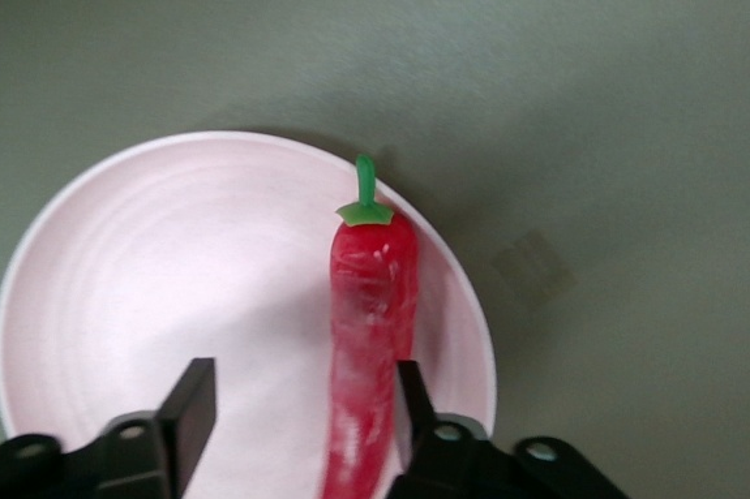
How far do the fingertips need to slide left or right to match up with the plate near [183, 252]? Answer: Maybe 0.053 meters to the left.
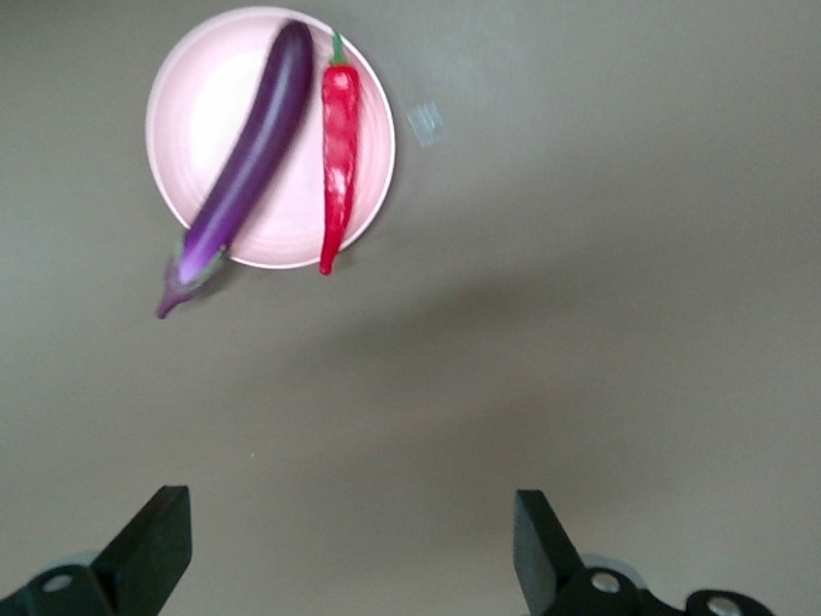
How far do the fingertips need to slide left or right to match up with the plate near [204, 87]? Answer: Maybe 0.140 meters to the left.
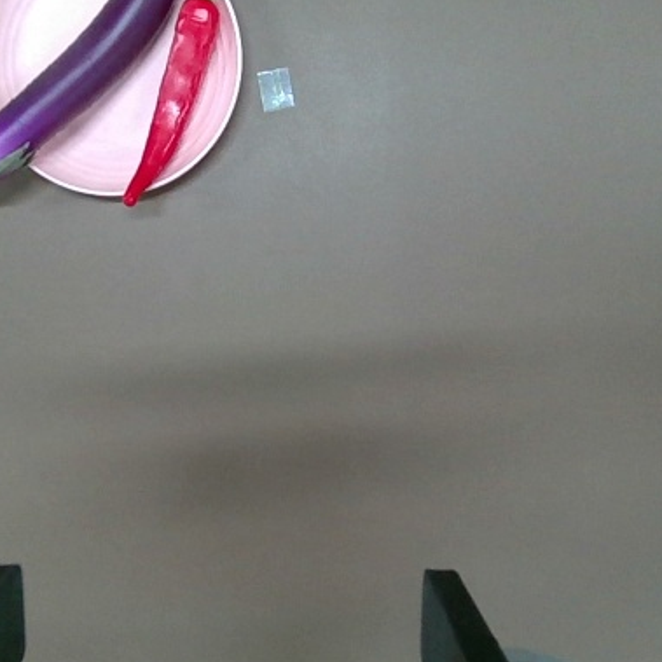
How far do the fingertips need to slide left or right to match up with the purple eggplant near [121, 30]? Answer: Maybe 0.094 meters to the left.
